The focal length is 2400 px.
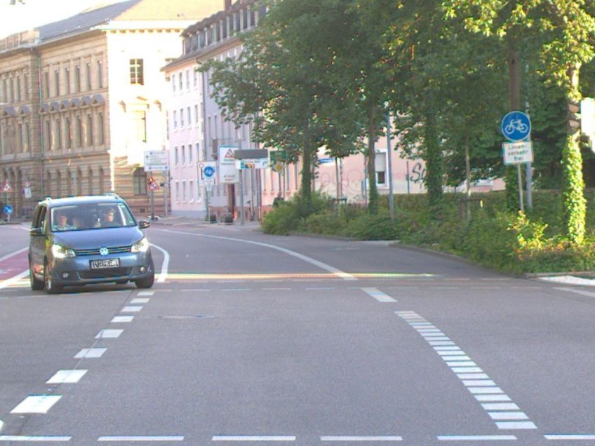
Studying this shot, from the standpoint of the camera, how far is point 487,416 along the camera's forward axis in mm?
16818

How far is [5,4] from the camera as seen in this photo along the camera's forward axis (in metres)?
41.7

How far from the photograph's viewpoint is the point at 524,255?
154 feet

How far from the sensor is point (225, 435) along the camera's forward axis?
612 inches

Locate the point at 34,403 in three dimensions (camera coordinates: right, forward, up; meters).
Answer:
(-1.97, 18.02, -1.34)

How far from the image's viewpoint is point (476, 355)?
22398mm

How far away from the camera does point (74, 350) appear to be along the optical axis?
2398 centimetres

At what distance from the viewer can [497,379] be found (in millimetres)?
19897

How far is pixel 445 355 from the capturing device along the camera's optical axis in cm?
2254

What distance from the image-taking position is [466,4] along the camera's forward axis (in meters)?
42.9
